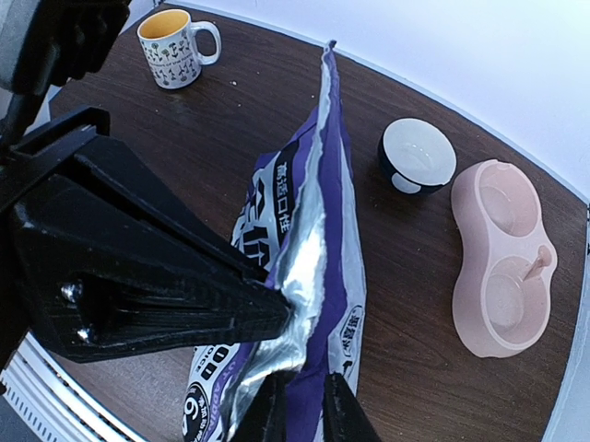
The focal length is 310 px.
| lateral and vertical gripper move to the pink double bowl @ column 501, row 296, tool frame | Right by 29.2 cm, down by 17.2 cm. |
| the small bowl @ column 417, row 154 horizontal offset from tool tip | Right by 17.4 cm. |
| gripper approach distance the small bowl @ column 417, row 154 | 38.3 cm. |
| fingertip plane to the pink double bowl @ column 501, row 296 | 24.4 cm. |
